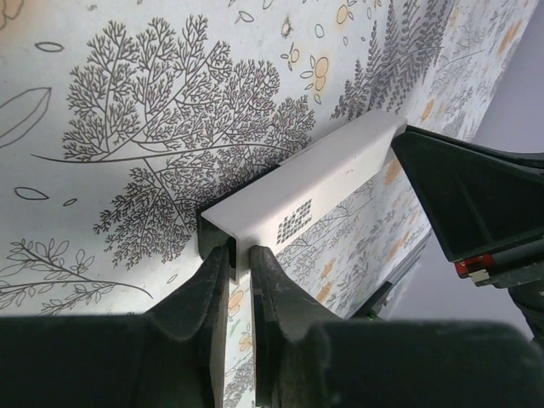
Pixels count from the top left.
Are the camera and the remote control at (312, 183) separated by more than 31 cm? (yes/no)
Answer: No.
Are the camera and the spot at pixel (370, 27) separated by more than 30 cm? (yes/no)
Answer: No.
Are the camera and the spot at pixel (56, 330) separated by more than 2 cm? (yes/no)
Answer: Yes.
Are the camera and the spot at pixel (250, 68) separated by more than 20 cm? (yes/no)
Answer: No.
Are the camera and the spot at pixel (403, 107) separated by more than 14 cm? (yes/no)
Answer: Yes.
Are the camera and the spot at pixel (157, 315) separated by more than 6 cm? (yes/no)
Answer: Yes.
